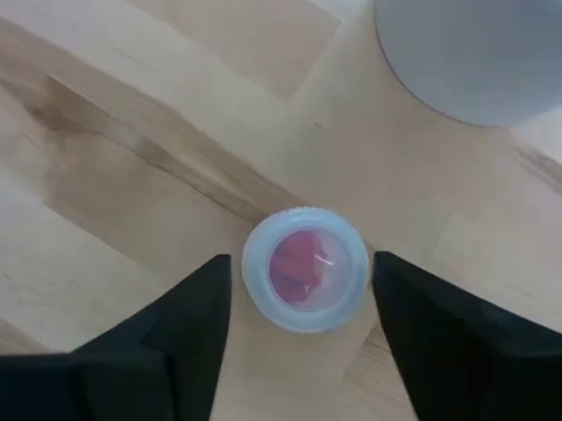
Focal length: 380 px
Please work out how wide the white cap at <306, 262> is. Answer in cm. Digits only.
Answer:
3.3
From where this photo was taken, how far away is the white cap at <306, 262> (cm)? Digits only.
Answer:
10.1
